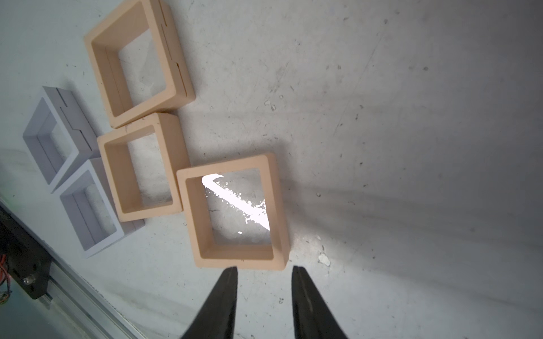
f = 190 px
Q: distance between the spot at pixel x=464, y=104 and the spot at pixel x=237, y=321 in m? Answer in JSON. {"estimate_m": 0.230}
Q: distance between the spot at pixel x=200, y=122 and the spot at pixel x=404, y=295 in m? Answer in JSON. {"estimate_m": 0.189}
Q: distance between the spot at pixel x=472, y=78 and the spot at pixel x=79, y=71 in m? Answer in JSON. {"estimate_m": 0.312}
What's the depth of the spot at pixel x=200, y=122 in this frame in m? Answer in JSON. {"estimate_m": 0.153}
